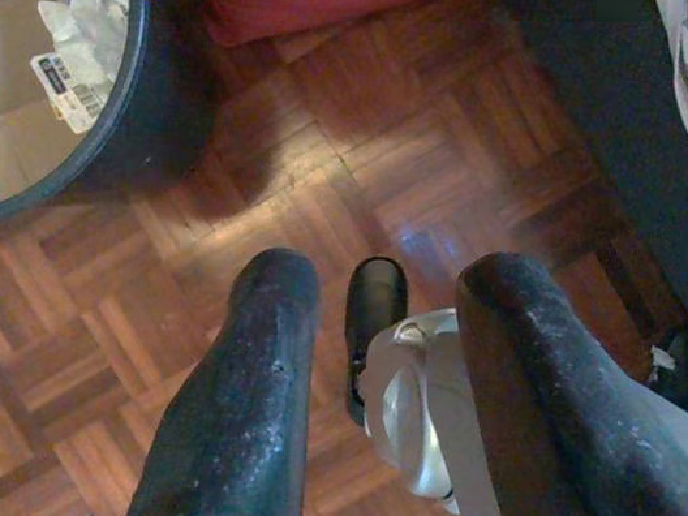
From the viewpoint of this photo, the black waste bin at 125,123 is 36.0cm away.
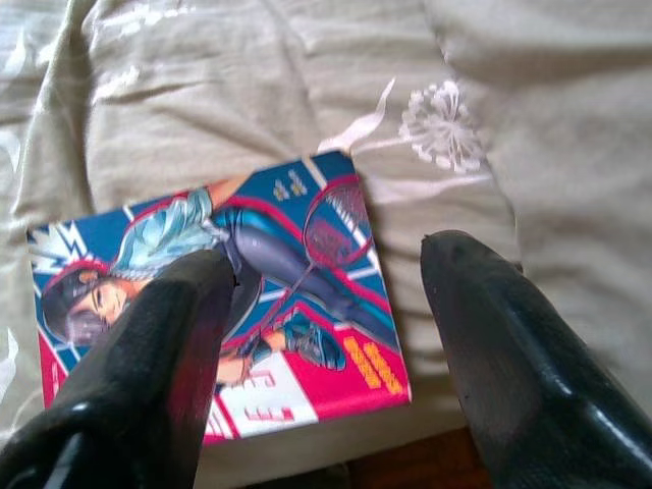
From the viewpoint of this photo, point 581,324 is 19.5cm away.
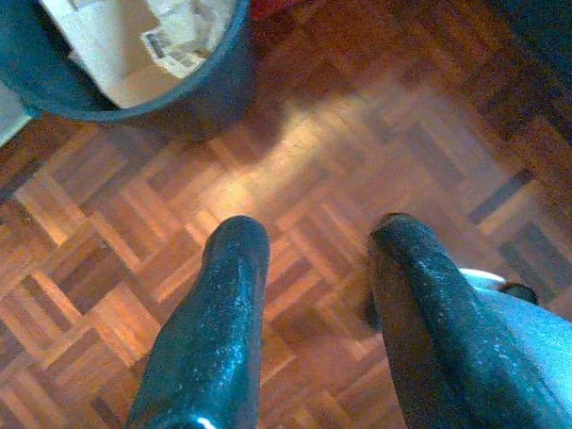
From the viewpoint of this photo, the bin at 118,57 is 50.4cm away.
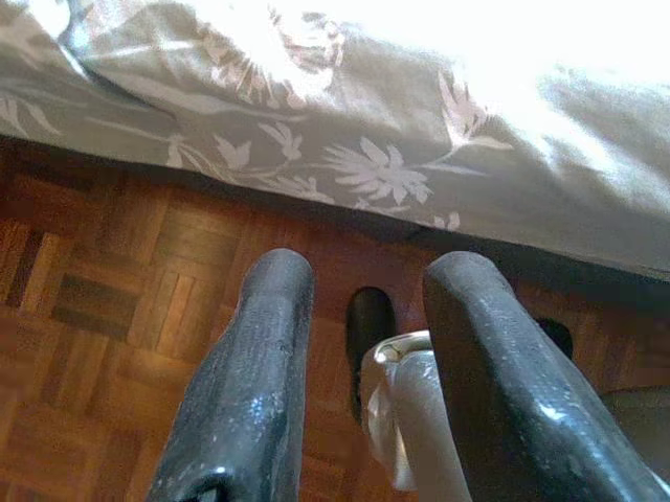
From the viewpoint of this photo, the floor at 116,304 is 67.9cm away.
